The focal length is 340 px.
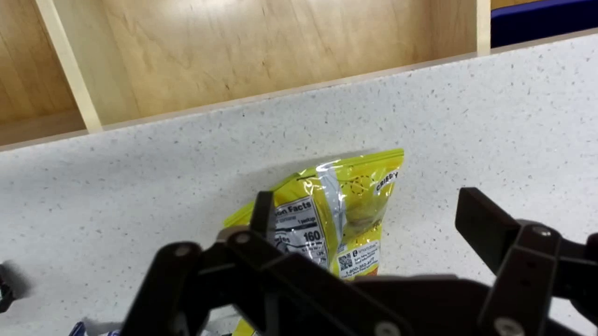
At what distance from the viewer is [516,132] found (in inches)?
10.63

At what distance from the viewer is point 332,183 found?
21.1 cm

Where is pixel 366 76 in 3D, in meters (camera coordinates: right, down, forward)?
(0.048, -0.067, 0.252)

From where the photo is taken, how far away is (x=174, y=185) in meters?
0.26

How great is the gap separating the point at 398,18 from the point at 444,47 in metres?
0.06

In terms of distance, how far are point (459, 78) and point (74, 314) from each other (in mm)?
355

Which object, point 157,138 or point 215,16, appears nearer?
point 157,138

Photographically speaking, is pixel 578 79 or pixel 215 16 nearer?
pixel 578 79

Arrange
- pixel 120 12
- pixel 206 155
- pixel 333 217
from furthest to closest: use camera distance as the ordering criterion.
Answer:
pixel 120 12, pixel 206 155, pixel 333 217

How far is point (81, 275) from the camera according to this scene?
27.0 centimetres

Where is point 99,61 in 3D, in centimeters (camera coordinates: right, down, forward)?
(-18.5, -9.8, 31.4)

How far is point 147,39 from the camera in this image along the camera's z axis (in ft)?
1.19

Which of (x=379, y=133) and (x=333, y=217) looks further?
(x=379, y=133)

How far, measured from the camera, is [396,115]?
0.838 ft

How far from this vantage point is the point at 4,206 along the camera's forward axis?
24.6cm

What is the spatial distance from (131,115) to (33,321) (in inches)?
7.88

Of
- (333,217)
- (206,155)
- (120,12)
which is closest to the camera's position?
(333,217)

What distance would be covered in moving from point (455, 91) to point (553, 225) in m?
0.16

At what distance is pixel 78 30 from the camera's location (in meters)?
0.29

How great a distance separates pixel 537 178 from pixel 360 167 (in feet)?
0.58

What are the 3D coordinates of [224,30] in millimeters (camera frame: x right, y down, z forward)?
(-83, -148, 366)

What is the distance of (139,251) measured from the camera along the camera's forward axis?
0.27 meters

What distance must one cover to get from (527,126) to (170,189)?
27.9 cm
